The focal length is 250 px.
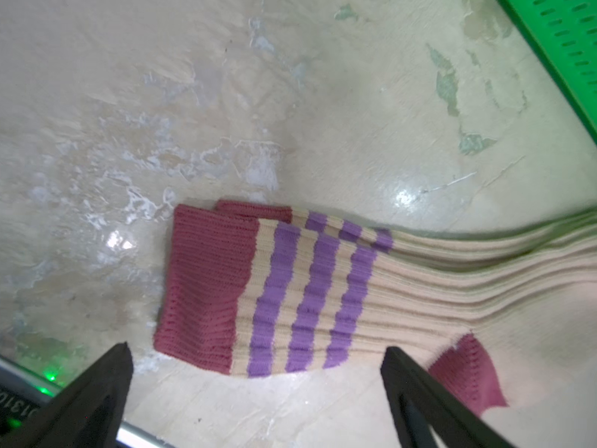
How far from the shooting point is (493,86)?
171 mm

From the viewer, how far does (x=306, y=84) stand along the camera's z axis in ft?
0.433

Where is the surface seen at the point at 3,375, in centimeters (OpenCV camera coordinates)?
(-14.1, 6.8, 10.2)

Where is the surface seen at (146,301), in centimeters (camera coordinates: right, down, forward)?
(-7.8, 3.7, 12.0)

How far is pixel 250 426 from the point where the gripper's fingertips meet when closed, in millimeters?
86

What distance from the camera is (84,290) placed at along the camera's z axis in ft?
0.360

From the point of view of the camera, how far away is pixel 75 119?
0.326 feet

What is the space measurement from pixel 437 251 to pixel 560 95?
12.8cm

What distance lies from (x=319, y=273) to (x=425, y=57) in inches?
5.14

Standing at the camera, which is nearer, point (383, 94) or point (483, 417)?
point (383, 94)

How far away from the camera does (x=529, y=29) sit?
0.173 m

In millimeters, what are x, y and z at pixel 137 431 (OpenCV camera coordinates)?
(-88, 106, 128)

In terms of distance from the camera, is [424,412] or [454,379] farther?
[454,379]

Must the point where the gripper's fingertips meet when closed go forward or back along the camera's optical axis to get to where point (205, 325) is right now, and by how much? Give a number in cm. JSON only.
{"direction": "forward", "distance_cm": 2.9}

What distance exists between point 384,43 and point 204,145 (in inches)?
4.39

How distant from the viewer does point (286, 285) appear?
0.458 feet

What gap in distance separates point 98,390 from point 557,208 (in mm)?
280

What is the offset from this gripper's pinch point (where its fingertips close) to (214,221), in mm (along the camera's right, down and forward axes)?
(-30, -49, 27)

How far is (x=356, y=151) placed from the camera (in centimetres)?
14.6

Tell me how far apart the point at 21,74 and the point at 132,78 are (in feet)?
0.146

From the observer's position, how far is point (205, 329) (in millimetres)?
125

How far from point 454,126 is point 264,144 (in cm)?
11.8

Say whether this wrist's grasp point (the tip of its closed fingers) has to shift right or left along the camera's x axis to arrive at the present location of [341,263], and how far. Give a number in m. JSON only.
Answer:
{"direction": "right", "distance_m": 0.037}

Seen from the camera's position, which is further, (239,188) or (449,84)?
(449,84)

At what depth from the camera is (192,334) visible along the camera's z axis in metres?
0.125

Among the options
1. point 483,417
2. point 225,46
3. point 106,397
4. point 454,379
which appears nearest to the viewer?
point 106,397

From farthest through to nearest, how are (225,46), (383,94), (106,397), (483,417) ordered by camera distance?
(483,417), (383,94), (225,46), (106,397)
